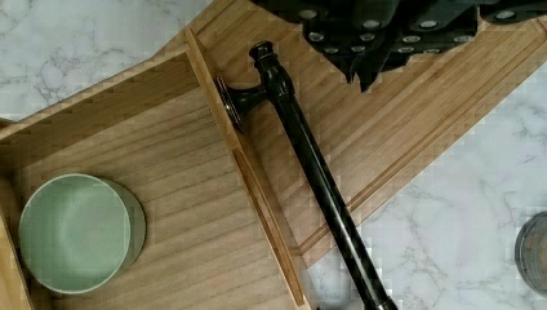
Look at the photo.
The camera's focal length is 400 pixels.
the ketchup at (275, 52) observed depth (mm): not in this picture
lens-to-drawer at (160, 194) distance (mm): 428
